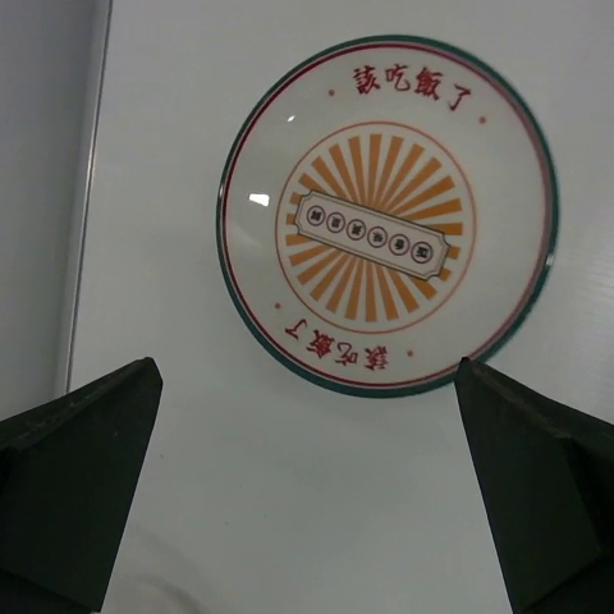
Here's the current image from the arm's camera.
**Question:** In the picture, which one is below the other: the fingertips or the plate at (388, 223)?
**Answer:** In the picture, the fingertips are below the plate at (388, 223).

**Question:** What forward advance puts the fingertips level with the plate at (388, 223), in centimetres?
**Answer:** That'd be 14.3 centimetres.

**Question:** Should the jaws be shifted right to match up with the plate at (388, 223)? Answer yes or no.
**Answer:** Yes

